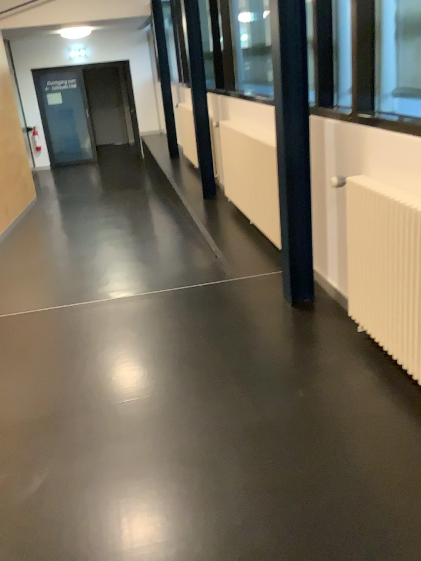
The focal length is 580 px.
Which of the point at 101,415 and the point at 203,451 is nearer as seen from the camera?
the point at 203,451

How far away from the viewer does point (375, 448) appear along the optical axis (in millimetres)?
2167

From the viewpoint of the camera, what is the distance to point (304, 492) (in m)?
1.99

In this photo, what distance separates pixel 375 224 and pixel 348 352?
66 centimetres

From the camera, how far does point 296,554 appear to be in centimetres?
175

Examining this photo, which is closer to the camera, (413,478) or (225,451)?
(413,478)

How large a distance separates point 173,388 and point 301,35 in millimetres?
1994

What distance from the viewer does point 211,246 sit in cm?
461

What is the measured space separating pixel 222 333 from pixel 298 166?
104 cm

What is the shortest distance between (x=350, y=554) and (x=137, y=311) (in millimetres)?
2184

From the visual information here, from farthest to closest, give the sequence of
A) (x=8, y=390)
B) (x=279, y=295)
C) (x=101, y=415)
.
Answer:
(x=279, y=295) → (x=8, y=390) → (x=101, y=415)

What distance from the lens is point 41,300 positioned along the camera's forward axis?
3.98m

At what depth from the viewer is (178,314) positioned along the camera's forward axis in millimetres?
3522

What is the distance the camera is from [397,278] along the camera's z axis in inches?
98.8

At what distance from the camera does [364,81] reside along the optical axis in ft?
9.43

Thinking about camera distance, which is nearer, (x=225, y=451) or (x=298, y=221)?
(x=225, y=451)

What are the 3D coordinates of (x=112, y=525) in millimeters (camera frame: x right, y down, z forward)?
(-328, 822, 1942)

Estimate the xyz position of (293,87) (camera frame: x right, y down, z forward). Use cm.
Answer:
(45, -104, 314)

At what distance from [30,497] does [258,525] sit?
2.76 ft

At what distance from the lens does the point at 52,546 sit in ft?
6.17

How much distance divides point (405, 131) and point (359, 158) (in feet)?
1.64

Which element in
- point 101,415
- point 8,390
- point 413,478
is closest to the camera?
point 413,478

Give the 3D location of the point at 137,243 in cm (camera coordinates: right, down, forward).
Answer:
(-62, -31, 491)
